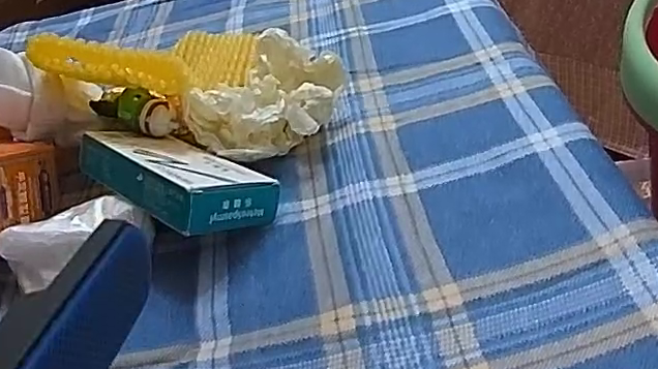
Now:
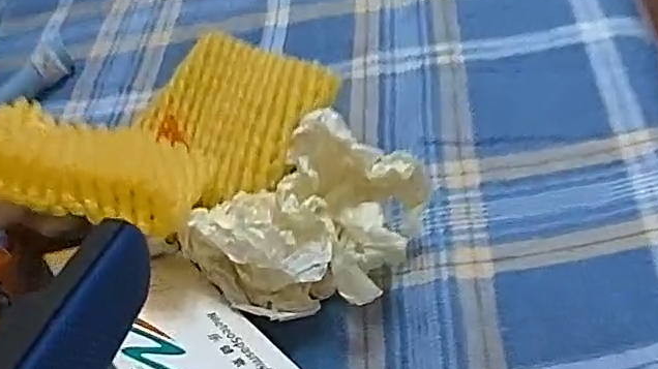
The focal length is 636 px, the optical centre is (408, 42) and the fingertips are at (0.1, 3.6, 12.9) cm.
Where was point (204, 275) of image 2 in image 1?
[198, 142]
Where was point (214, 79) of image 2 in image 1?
[196, 52]
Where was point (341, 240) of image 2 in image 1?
[290, 104]
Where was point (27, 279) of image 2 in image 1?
[60, 167]
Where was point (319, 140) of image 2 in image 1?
[272, 47]
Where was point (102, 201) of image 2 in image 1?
[137, 70]
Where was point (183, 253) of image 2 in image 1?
[184, 127]
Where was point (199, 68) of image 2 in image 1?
[185, 47]
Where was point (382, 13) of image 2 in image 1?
[309, 20]
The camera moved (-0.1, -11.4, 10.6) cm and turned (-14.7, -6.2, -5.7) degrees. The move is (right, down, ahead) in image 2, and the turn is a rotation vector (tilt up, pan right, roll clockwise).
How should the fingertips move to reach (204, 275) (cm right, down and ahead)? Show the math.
In image 1: (198, 142)
Lens distortion: large, but it mostly cancels out here
Corrected for the turn = (198, 142) rotated by (14.7, 6.2, 5.7) degrees = (272, -40)
Shift in y = -40 - 275 = -315 px
Pixels from centre = -40 - 42 = -82 px
Depth = (focal length · move down - pixels from centre · move ahead) / shift = (636 · (-11.4) - (-82) · 10.6) / (-315) = (-7250.4 - (-869.2)) / (-315) = -6381.2 / (-315) = 20.3 cm
Right of the camera ≈ -7.1 cm
Down from the camera ≈ 8.1 cm
From the fingertips = (right, down, depth) - fingertips = (-7.1, 8.1, 20.3) - (0.1, 3.6, 12.9) = (-7.2, 4.5, 7.4) cm
Is that point where the fingertips would close? no
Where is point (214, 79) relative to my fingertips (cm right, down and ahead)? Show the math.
In image 1: (196, 52)
Lens distortion: small
Corrected for the turn = (196, 52) rotated by (14.7, 6.2, 5.7) degrees = (273, -130)
Shift in y = -130 - 79 = -209 px
Pixels from centre = -130 - 42 = -172 px
Depth = (focal length · move down - pixels from centre · move ahead) / shift = (636 · (-11.4) - (-172) · 10.6) / (-209) = (-7250.4 - (-1823.2)) / (-209) = -5427.2 / (-209) = 26.0 cm
Right of the camera ≈ -8.2 cm
Down from the camera ≈ 1.5 cm
From the fingertips = (right, down, depth) - fingertips = (-8.2, 1.5, 26.0) - (0.1, 3.6, 12.9) = (-8.3, -2.1, 13.1) cm
Is that point where the fingertips would close? no
